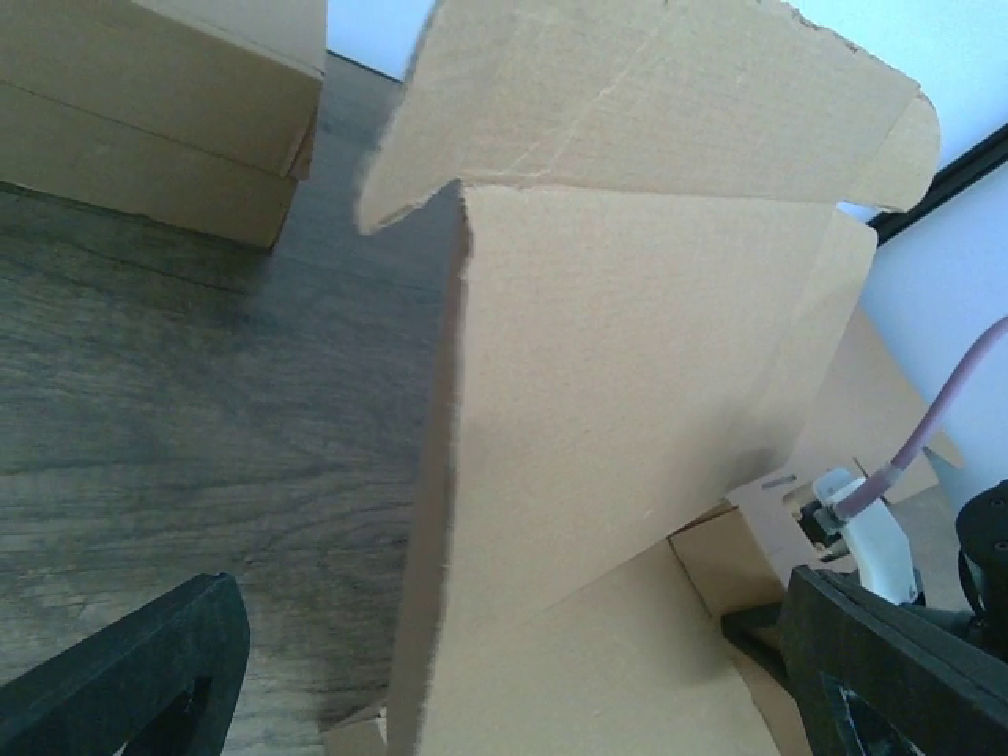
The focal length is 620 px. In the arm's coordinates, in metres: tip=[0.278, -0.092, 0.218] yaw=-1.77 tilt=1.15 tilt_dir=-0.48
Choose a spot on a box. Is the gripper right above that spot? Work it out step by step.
Box: at (166, 111)
Spot straight below the gripper: (231, 745)
Offset right in the picture ~ -0.106 m
Offset up in the picture ~ 0.235 m
Picture right, in the arm's axes = (cos(yaw), sin(yaw)) = (cos(-1.77), sin(-1.77)) = (-0.198, -0.980)
Picture up, in the arm's axes = (-sin(yaw), cos(yaw)) = (0.980, -0.198)
Move = offset right * picture right + offset up * picture up = -0.106 * (-0.198, -0.980) + 0.235 * (0.980, -0.198) = (0.251, 0.057) m
New position = tip + move = (0.278, -0.092) + (0.251, 0.057) = (0.529, -0.035) m
Length of the move = sqrt(0.251**2 + 0.057**2) = 0.257 m
Lined up (within 0.02 m)? 0.257 >= 0.02, so no
